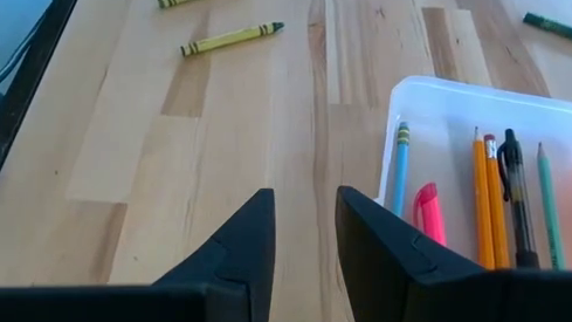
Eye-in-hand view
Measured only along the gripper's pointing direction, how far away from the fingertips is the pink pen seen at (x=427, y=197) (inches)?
Close to 4.5 inches.
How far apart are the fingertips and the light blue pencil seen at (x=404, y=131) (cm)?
Something like 18.3 centimetres.
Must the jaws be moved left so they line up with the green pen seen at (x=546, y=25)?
no
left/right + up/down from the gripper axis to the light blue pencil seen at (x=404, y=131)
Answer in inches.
The gripper should go 3.4 inches to the right and 1.4 inches down.
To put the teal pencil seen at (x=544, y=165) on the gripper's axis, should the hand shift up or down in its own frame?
In the tool frame, pointing straight at the teal pencil seen at (x=544, y=165) requires the gripper to move down.
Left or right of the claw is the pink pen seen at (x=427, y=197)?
Confirmed: right.
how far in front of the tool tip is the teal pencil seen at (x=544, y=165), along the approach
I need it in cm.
About 13.5 centimetres along the axis.
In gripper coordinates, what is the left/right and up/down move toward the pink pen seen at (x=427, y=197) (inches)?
Aligning the claw with the pink pen seen at (x=427, y=197) in the end effector's frame takes 3.6 inches to the right and 2.5 inches down.
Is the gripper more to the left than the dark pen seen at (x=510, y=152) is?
yes
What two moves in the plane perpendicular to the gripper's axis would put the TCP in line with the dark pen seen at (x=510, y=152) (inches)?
In the gripper frame, pointing the fingers straight at the dark pen seen at (x=510, y=152) calls for a shift of 6.1 inches to the right and 1.7 inches down.
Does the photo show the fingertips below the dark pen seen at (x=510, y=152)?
Yes.
